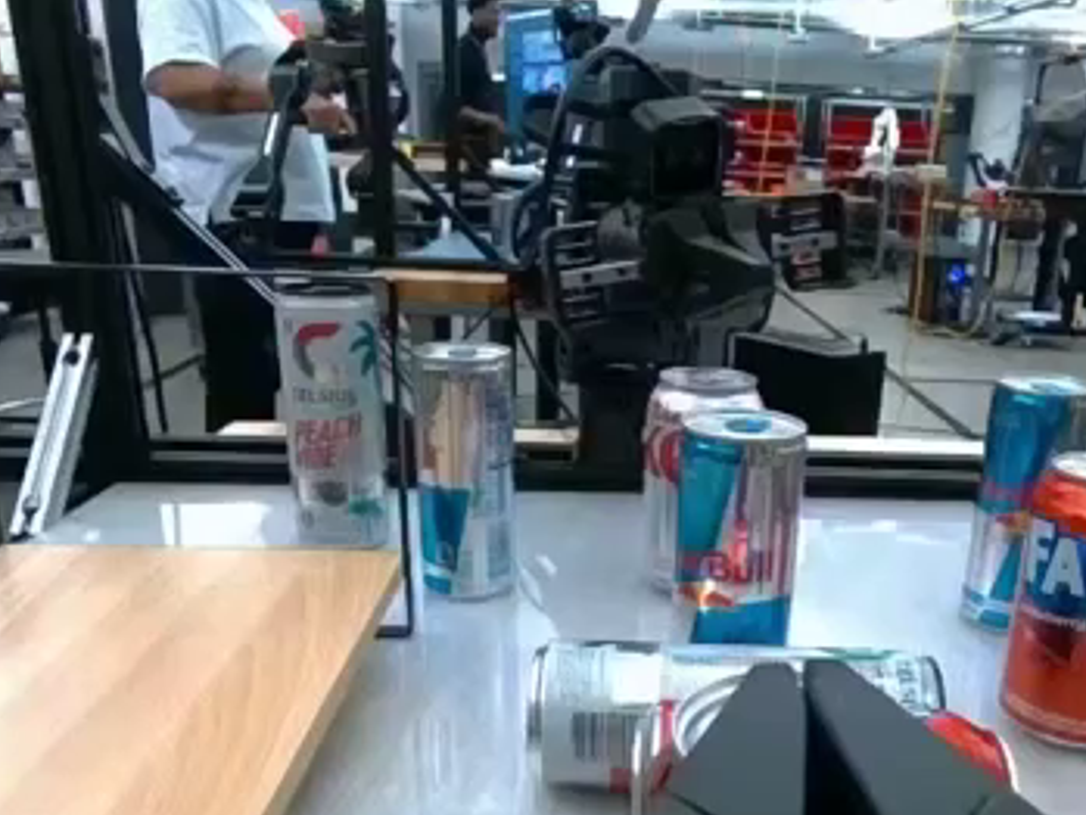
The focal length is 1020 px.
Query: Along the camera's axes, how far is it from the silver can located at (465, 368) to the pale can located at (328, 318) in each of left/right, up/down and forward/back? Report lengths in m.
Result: Left: 0.042 meters; up: 0.007 meters; back: 0.078 meters
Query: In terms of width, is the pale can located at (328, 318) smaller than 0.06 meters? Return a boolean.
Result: True
